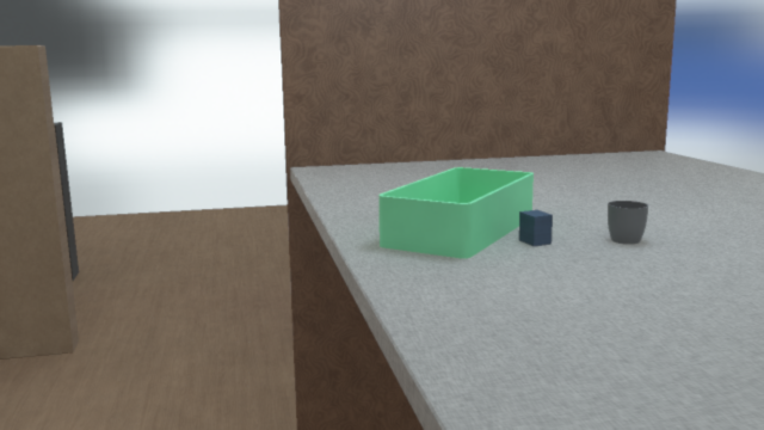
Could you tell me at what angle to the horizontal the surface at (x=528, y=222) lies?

89 deg

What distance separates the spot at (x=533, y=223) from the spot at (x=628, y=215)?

12.4 cm

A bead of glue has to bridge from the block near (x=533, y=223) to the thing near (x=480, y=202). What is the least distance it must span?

2.6 cm

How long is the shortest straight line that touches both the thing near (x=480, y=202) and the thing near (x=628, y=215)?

12.9 cm

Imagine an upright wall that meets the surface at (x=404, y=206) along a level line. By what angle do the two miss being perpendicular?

90 deg

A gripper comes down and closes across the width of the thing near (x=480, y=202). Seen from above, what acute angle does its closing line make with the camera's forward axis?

61 deg

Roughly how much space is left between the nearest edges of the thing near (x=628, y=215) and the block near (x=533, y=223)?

7.8 cm

